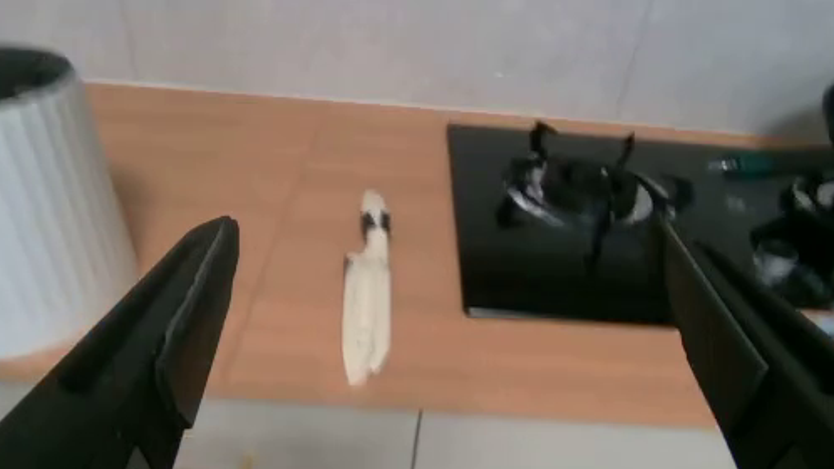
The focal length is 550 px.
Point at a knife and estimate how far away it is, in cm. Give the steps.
Position in the image: (367, 283)
Opposite edges: (344, 288), (391, 288)
Size in the image = 391 − 344 = 47 px
Real size ≈ 4.4 cm
Distance = focal length × real size / size in the image = 550 × 4.4 / 47 = 51.5 cm
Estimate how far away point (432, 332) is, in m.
0.492
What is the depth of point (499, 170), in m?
0.741
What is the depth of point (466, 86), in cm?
89.7
